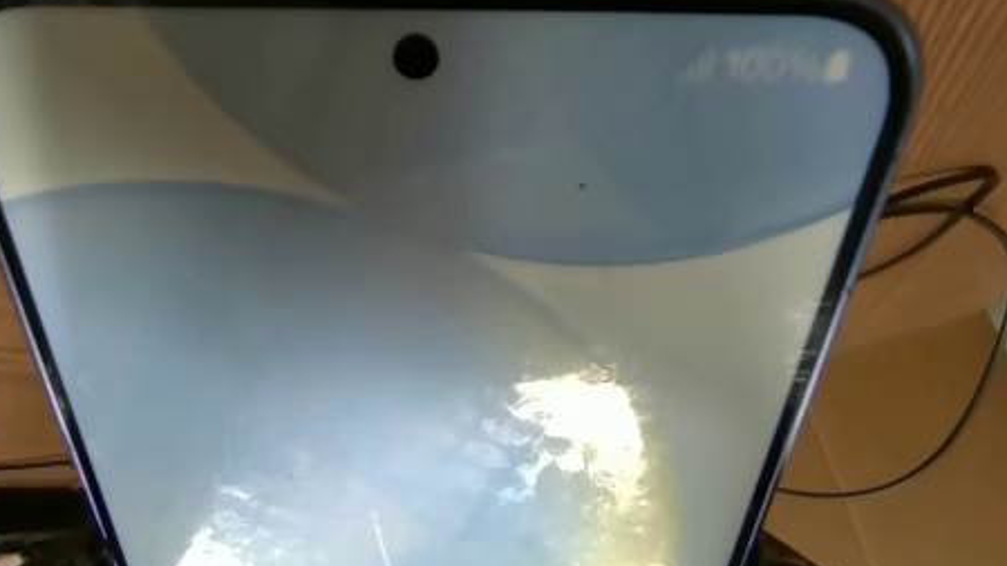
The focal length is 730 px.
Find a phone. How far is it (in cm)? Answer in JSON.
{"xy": [428, 220], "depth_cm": 6.2}
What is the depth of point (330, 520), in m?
0.081
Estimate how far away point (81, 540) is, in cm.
8.4
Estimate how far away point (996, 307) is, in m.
0.780
